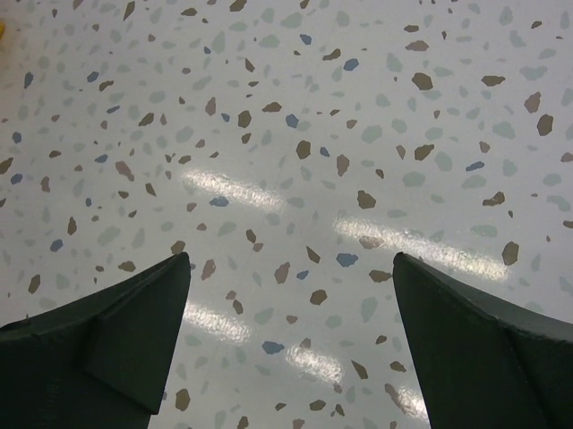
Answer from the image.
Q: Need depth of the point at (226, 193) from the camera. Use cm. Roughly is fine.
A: 35 cm
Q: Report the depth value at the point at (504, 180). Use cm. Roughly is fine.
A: 30 cm
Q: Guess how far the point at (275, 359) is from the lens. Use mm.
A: 311 mm
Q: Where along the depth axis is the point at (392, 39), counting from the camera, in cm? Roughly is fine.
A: 35 cm
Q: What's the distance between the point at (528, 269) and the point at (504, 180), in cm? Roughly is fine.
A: 8 cm
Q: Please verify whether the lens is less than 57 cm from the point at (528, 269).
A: yes
